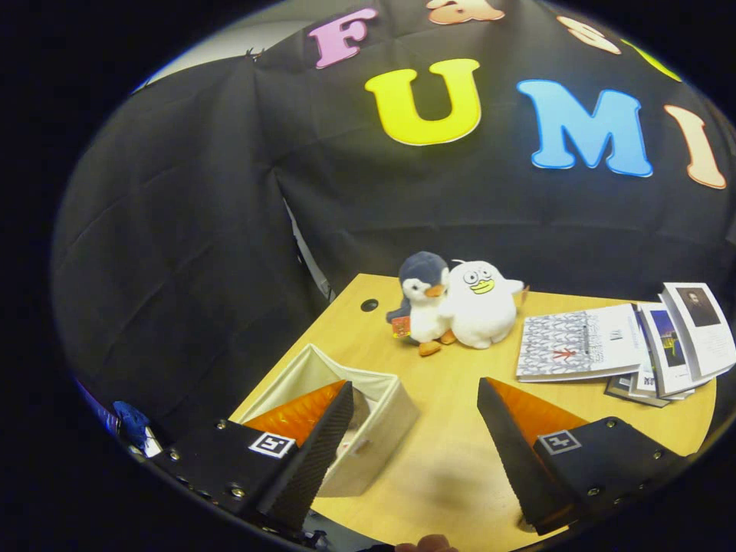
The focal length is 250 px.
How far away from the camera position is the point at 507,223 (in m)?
0.61

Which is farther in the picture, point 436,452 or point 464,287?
point 464,287

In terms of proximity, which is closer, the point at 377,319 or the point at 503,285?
the point at 503,285

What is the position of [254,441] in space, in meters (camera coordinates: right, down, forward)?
(-0.049, 0.071, 0.069)

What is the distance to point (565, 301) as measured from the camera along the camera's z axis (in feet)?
1.60

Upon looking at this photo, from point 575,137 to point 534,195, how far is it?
229 millimetres

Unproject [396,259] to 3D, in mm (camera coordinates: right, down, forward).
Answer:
(100, -67, 886)

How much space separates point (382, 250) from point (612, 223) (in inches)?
29.64

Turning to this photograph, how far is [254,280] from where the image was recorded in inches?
38.20

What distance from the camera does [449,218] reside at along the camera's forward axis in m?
0.70

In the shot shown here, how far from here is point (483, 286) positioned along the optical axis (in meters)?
0.44

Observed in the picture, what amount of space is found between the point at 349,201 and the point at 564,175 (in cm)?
68.2

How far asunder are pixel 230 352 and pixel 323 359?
2.365 ft

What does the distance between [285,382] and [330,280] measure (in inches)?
31.84

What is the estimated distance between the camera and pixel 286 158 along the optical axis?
34.35 inches

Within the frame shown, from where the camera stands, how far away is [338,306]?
2.682 ft

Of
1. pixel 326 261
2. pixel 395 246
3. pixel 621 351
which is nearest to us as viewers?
pixel 621 351

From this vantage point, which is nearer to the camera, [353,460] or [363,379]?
[353,460]

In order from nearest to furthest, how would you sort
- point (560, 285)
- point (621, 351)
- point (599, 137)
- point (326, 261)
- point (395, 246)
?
point (621, 351), point (599, 137), point (560, 285), point (395, 246), point (326, 261)

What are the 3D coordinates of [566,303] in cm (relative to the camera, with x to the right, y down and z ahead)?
(48.9, 7.7, 48.3)

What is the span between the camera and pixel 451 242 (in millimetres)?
741

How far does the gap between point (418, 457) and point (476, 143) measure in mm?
815

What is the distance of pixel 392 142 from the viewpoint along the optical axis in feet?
2.12
